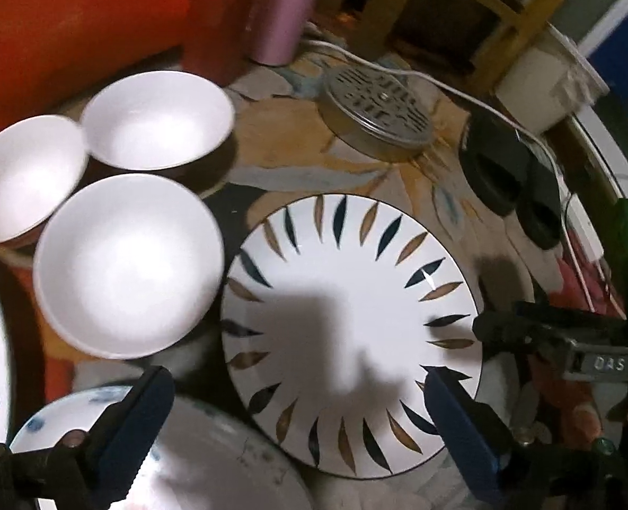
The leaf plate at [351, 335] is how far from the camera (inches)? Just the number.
9.0
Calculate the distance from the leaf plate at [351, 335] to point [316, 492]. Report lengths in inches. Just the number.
4.5
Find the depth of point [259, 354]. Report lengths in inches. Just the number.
7.6
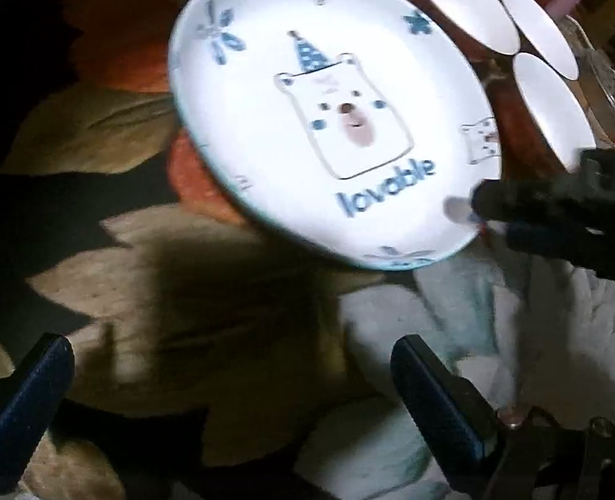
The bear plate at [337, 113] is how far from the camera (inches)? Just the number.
7.8
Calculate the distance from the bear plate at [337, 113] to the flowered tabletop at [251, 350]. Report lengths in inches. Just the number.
5.1
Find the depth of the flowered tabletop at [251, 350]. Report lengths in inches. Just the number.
6.4
